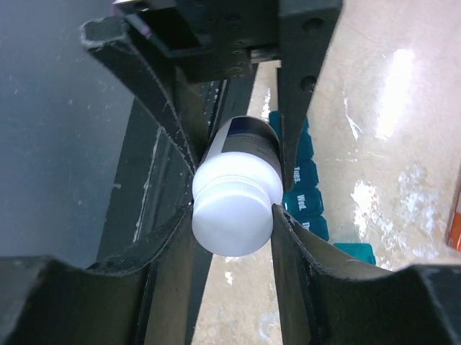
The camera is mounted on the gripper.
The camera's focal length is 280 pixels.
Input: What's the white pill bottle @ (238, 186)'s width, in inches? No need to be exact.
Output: 2 inches
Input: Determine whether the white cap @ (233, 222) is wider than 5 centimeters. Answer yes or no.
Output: no
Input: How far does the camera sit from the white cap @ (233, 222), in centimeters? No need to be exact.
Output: 13 centimeters
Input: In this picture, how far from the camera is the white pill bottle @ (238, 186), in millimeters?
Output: 131 millimeters
